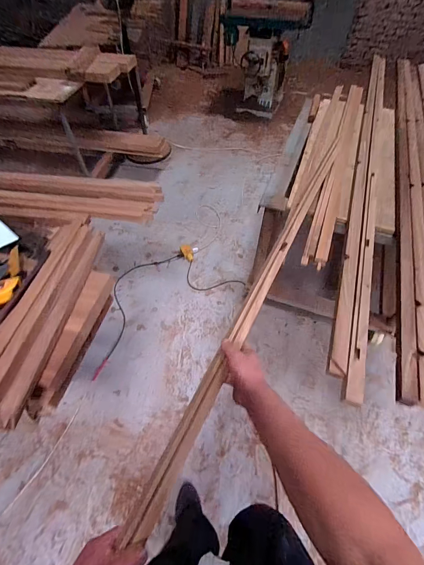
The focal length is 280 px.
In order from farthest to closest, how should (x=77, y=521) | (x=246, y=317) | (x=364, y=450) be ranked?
(x=364, y=450), (x=77, y=521), (x=246, y=317)

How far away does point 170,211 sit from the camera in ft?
6.723

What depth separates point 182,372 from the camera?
1.431 m

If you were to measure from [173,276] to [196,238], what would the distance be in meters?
0.349

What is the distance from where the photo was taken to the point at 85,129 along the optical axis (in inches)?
79.67

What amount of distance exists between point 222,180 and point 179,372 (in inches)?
63.14

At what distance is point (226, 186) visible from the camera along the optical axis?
7.563ft

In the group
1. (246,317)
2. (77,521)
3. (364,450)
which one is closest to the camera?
(246,317)

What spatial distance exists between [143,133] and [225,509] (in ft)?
8.140

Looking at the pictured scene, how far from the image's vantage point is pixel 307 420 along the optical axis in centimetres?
130.7

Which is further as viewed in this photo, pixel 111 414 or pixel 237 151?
pixel 237 151

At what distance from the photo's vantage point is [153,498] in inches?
15.95

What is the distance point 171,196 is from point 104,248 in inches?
27.00

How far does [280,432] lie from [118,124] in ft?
7.959

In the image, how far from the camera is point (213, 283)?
5.662 ft

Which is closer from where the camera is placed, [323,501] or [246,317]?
[323,501]

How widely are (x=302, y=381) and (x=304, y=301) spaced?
1.532 feet

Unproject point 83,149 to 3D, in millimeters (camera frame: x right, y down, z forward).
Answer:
(-893, -921, 1972)

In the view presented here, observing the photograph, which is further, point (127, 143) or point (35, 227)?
point (127, 143)

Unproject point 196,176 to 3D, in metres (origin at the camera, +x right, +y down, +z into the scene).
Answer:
(-0.129, -0.873, 2.350)

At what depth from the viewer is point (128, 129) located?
7.361 feet

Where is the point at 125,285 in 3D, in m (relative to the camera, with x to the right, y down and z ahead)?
(-0.517, 0.019, 1.692)

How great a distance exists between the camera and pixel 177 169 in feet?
7.852
